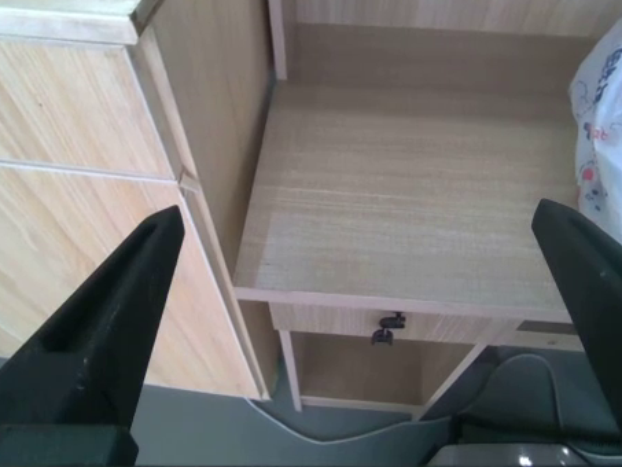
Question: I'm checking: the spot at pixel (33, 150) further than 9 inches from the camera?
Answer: Yes.

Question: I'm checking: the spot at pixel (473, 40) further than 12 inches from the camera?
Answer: Yes.

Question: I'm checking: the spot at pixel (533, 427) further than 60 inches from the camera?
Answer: No.

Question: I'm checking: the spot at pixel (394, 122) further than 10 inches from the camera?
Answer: Yes.

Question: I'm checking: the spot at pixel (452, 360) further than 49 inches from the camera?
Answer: No.

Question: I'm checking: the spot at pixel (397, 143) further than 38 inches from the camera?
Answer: No.

